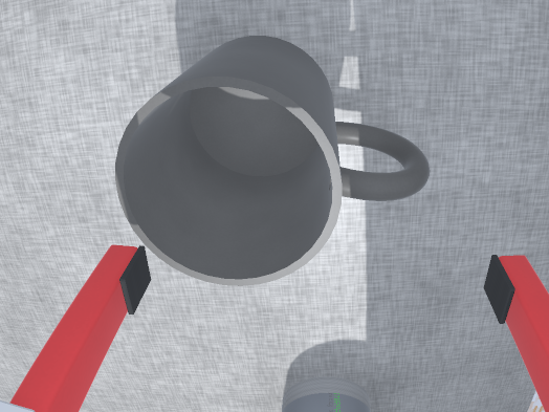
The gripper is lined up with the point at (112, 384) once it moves 164 mm left and 199 mm down.
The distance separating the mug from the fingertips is 109 mm.
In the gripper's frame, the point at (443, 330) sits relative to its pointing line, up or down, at 131 mm down.
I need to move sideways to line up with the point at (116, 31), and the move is 101 mm left.
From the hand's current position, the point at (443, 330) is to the right.
